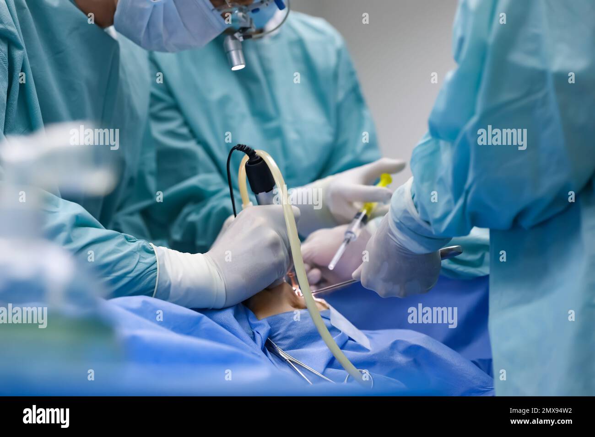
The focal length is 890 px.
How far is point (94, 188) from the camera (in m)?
1.202
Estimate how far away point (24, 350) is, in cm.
80.9
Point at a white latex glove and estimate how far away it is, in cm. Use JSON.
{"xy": [228, 262], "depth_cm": 100.2}
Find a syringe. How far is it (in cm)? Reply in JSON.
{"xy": [358, 223], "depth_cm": 121.0}
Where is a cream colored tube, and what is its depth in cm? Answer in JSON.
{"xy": [297, 259], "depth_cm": 90.7}
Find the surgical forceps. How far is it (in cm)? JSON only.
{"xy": [444, 256], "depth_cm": 101.2}
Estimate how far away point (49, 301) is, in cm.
84.5
